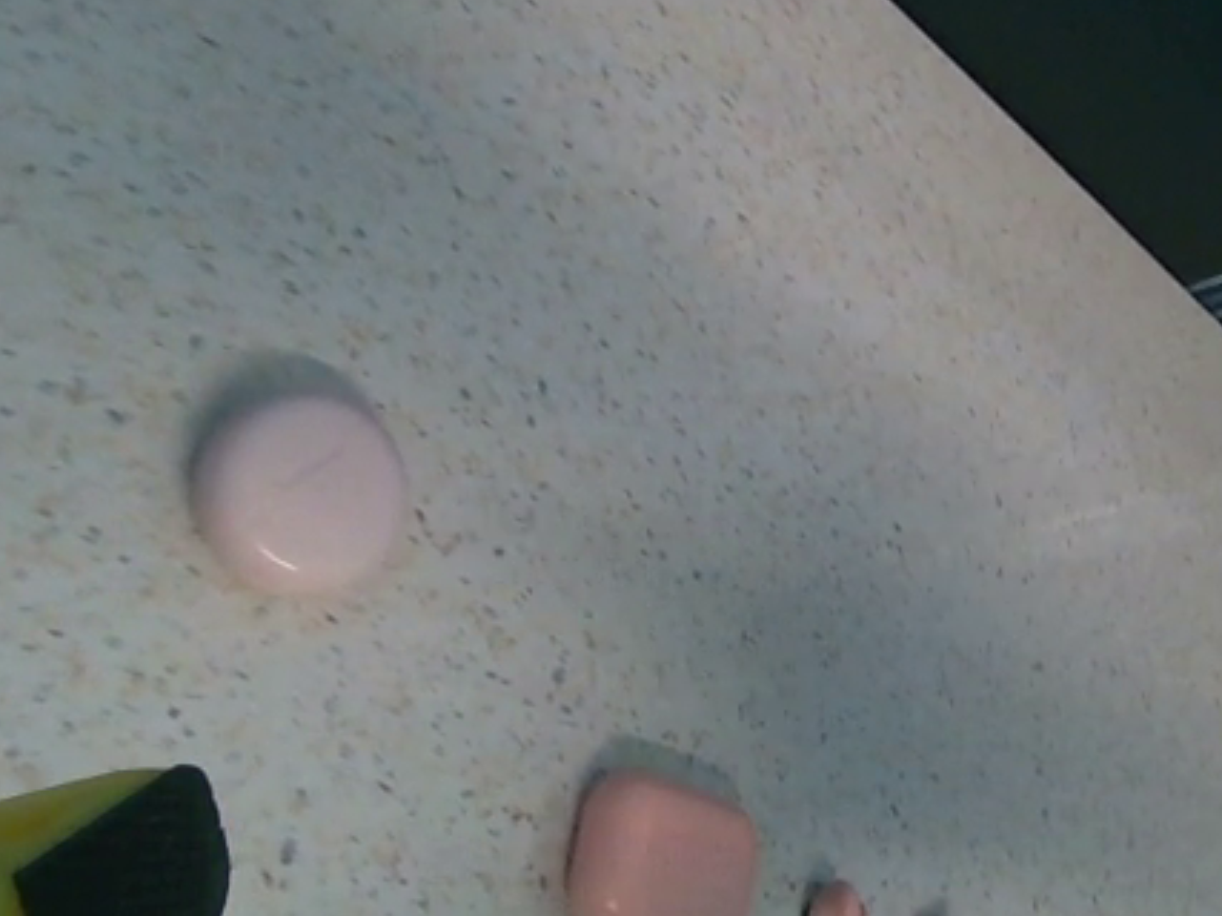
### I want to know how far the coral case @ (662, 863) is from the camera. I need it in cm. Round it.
Depth: 30 cm.

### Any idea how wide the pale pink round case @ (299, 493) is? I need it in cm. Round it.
I'd say 5 cm.

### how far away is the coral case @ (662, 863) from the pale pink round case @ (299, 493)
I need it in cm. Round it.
Somewhere around 14 cm.

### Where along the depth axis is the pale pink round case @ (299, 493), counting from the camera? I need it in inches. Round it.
Approximately 10 in.

